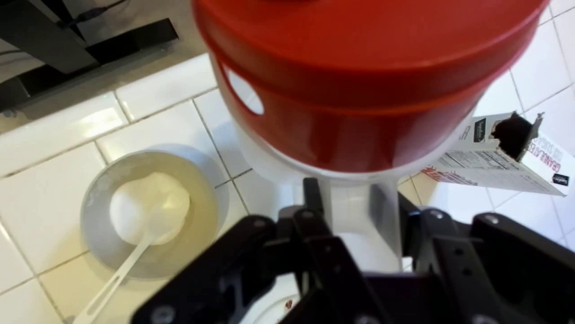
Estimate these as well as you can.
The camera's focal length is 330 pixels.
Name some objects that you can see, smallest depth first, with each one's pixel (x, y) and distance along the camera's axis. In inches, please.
granulated sugar carton: [507, 151], 11.4 in
gray bowl: [200, 228], 13.8 in
white plastic spoon: [166, 217], 13.8 in
black metal stand: [22, 25], 25.7 in

